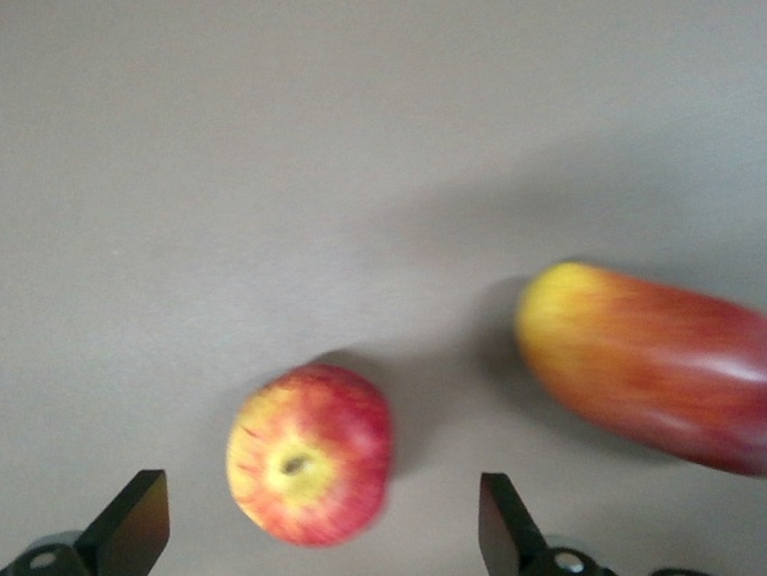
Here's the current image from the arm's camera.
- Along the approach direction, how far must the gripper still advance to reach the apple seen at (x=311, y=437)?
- Approx. 3.6 centimetres.
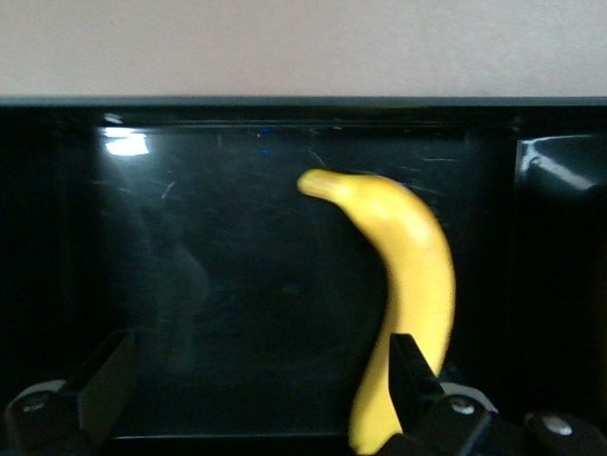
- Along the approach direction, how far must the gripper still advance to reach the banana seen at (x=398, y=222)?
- Approx. 9.2 centimetres.
